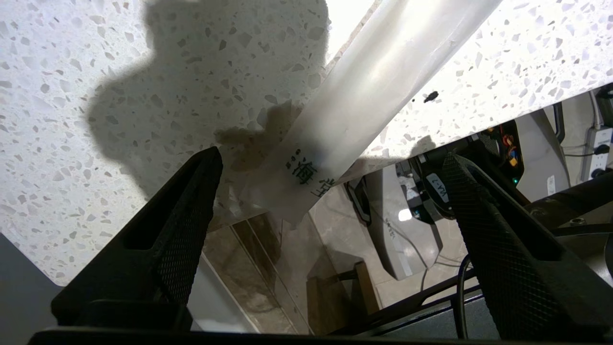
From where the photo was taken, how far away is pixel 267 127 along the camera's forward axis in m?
0.135

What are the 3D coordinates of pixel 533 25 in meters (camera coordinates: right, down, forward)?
(0.090, -0.060, 0.122)

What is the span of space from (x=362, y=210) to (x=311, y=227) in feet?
0.984

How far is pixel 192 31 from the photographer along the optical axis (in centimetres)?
11.8

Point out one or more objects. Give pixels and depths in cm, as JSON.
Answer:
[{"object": "counter", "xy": [96, 96], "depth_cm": 12.6}]

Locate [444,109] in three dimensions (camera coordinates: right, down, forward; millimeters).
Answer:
(60, -29, 136)

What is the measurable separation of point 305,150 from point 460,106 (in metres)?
0.072

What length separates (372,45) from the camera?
0.377 feet

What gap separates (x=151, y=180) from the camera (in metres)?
0.144

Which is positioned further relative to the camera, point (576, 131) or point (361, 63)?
point (576, 131)

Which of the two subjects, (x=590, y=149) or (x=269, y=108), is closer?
(x=269, y=108)

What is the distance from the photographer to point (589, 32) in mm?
125

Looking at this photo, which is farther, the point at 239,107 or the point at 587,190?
the point at 587,190

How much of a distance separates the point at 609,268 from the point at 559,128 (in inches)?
30.77

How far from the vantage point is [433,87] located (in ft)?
0.430

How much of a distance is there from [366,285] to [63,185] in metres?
1.237

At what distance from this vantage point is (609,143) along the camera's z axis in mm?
1021

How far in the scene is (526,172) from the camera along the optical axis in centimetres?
81.8
